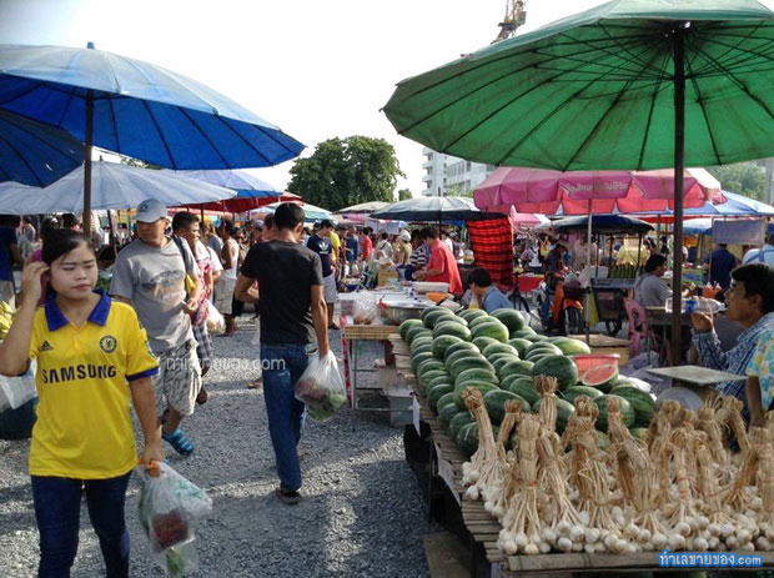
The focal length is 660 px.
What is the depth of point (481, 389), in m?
3.545
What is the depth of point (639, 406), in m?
3.324
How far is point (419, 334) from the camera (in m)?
5.414
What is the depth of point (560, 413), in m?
3.181
